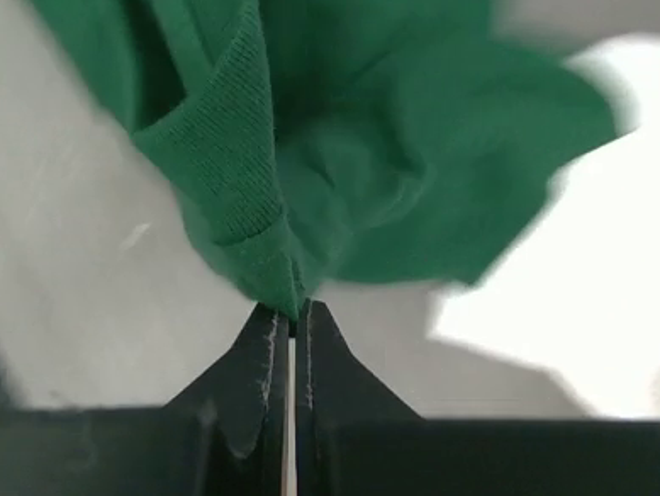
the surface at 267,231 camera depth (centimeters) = 14.0
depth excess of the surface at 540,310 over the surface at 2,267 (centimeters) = 6.4
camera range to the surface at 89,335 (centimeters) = 35.8
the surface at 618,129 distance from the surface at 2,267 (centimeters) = 34.4
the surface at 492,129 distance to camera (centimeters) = 34.3
